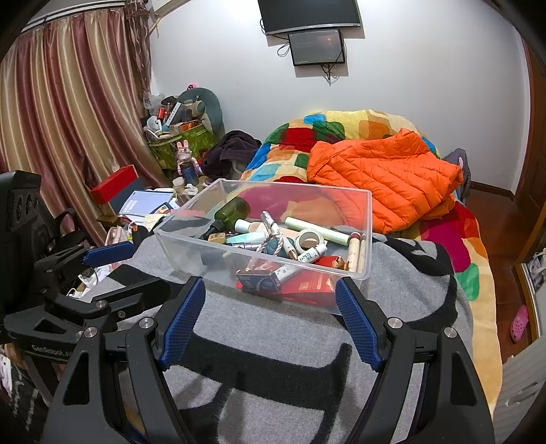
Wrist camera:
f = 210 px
[request] Less than 15 cm between the lens and the green bottle seen at [232, 209]?
[reply] No
[request] how far away is the green bottle seen at [232, 209] from the spot at [390, 208]
Report lengths in centimeters. A rough figure will do.
[reply] 36 cm
[request] Does the spot at [327, 178] sit beyond the 30 cm mark from the camera?
[reply] Yes
[request] Quick one: the spot at [208, 143] or the spot at [239, 367], which is farther out from the camera?
[reply] The spot at [208, 143]
[request] What is the direct line distance between the spot at [125, 100] and the spot at [327, 178], in centimeters? A rough figure will do.
[reply] 200 cm
[request] Is the spot at [166, 151] farther from the camera than the spot at [298, 207], or is it the other way around?
[reply] The spot at [166, 151]
[request] the spot at [125, 100] or the spot at [390, 208] nearer to camera
[reply] The spot at [390, 208]
[request] Work out how far the spot at [298, 207] is from the spot at [166, 151]. Report lengths in centimeters. A rough figure will do.
[reply] 184 cm
